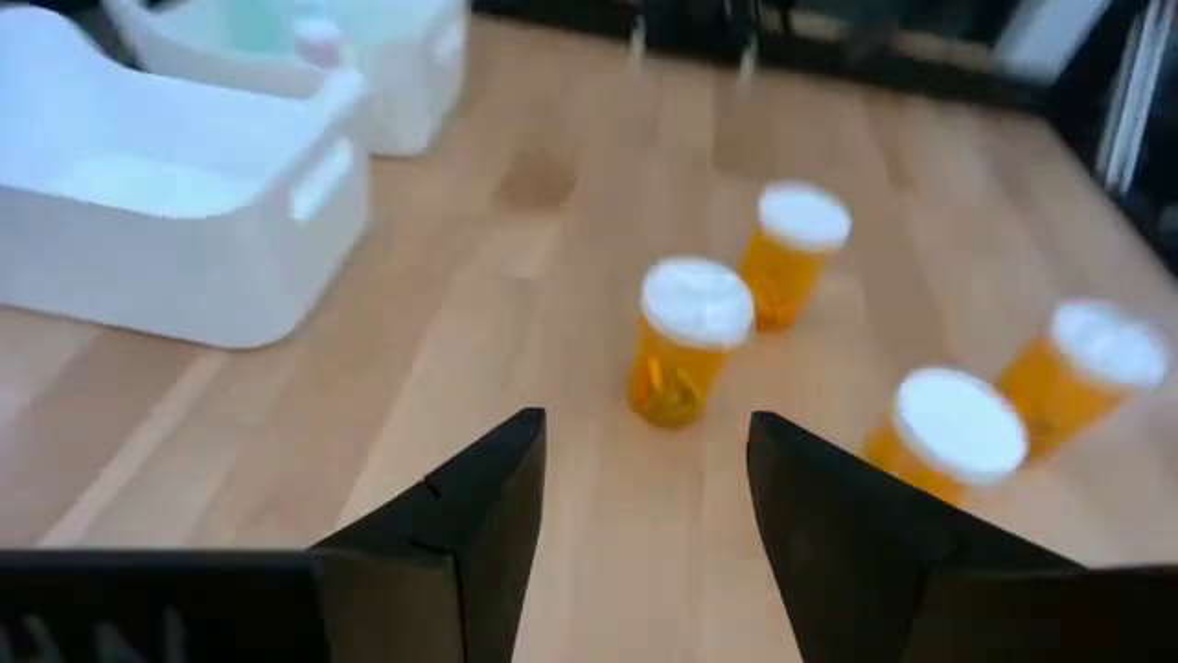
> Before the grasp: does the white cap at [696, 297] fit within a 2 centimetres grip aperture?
No.
